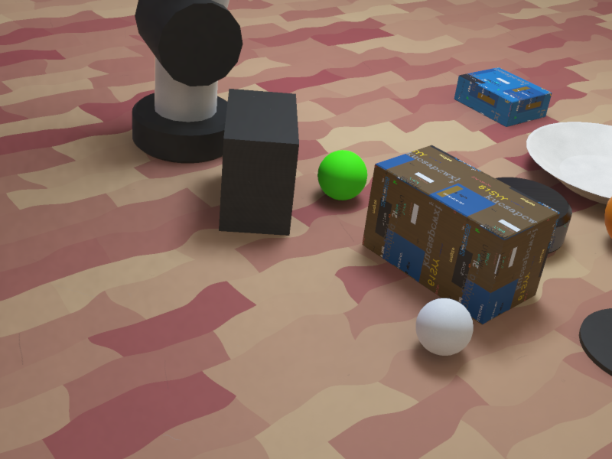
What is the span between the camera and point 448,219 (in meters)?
0.625

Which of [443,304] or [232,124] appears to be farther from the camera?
[232,124]

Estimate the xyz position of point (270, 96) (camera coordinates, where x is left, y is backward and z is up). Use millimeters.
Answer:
(31, -740, 117)

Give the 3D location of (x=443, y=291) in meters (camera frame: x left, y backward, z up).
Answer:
(-0.106, -0.650, -0.048)

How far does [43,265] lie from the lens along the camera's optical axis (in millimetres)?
639

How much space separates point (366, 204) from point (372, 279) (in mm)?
118

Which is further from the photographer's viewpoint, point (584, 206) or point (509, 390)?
point (584, 206)

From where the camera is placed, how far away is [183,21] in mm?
729

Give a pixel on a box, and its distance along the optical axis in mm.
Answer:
[458, 231], 620 mm

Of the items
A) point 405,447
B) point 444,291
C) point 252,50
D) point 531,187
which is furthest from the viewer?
point 252,50

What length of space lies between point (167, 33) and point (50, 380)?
331mm

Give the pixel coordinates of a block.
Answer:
(258, 162)

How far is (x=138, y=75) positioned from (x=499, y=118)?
1.362 feet

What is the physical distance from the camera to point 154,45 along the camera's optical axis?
74.4cm

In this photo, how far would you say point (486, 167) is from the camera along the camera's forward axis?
85.8 centimetres

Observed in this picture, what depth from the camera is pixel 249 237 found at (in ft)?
2.300

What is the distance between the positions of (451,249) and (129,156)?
33.5cm

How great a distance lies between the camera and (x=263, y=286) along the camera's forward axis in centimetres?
64.4

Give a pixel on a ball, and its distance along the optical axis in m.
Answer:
(342,174), 0.741 m

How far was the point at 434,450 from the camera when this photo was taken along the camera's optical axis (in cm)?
51.7
